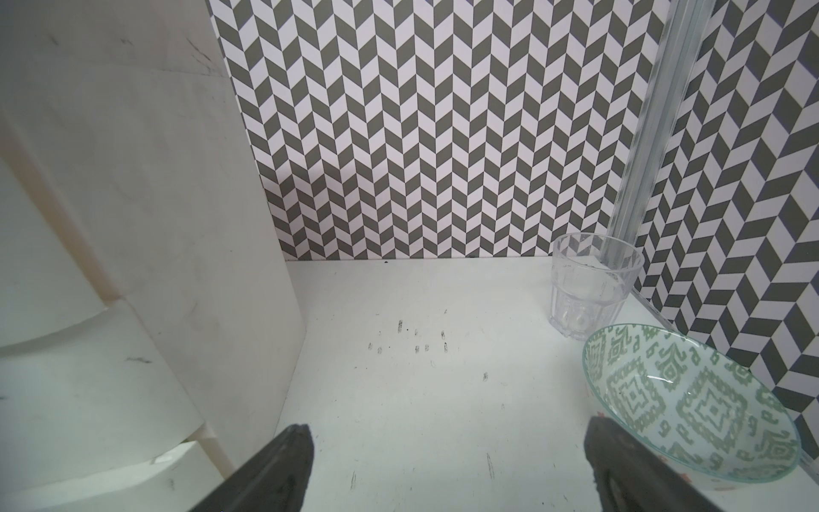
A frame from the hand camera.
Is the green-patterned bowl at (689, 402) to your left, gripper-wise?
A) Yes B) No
B)
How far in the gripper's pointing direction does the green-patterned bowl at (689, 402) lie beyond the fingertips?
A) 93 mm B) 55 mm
A)
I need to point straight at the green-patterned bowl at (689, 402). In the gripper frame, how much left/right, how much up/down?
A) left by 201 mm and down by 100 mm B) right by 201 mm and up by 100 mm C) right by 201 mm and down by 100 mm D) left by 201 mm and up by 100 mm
C)
